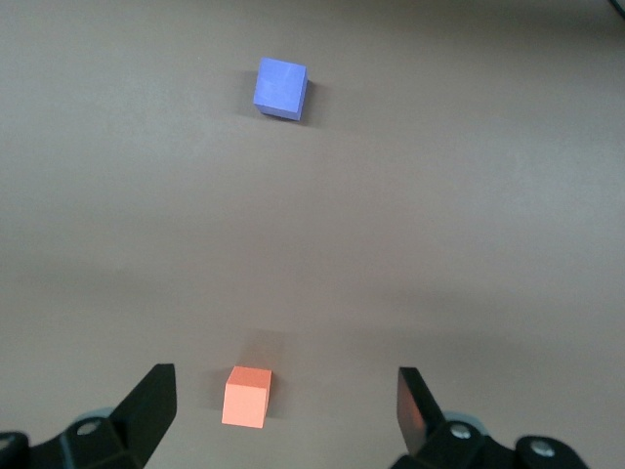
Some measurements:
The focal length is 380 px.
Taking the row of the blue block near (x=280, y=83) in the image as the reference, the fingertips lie below it.
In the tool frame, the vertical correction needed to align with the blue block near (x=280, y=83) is 8.6 in up.
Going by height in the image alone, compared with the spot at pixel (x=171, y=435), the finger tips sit higher.
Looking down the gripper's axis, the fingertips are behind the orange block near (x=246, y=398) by 14.4 in.
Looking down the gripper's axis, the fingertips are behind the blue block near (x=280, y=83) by 14.1 in.
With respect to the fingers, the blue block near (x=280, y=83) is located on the left.
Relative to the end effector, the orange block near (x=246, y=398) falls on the left.
